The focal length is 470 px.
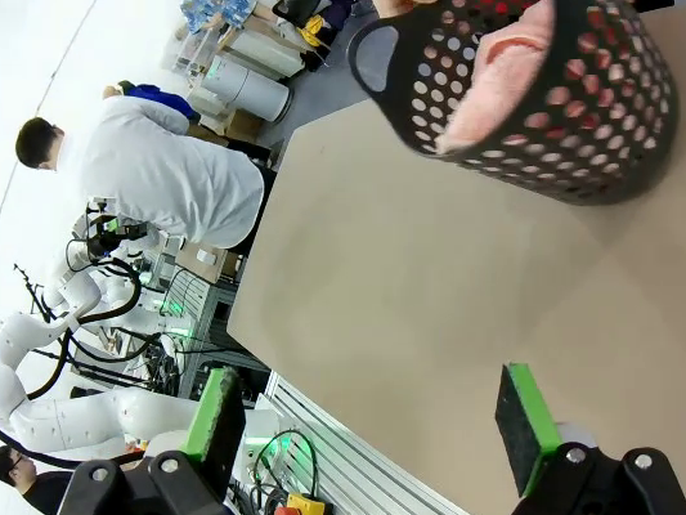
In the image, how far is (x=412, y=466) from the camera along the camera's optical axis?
0.523 metres

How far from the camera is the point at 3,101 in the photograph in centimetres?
292.1

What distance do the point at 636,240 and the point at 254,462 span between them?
3.103 feet

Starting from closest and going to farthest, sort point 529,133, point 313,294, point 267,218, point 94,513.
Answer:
1. point 94,513
2. point 529,133
3. point 313,294
4. point 267,218

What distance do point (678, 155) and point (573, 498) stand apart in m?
0.414

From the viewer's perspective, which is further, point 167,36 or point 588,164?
point 167,36

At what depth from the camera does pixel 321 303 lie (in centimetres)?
84.1

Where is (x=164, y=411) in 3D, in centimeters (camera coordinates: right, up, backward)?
(-39.1, -33.5, -92.8)

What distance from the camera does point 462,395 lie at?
1.637 feet

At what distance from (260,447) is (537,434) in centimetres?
105.7

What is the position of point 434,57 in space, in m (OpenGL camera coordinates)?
(0.094, 0.207, -0.446)

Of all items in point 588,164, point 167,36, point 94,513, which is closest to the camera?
point 94,513

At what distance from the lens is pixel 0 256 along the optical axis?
3028 millimetres

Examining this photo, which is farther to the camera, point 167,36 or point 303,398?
point 167,36

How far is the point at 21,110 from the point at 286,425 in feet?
11.586

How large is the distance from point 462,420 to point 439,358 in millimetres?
88

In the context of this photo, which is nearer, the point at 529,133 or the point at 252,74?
the point at 529,133

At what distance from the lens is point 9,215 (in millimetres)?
3045

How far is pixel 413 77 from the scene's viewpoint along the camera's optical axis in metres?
0.446

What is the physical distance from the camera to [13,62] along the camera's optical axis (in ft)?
9.575

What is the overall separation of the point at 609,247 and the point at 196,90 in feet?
12.777

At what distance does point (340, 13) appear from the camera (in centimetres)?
345.9

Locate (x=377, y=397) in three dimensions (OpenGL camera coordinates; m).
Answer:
(0.048, -0.193, -0.625)
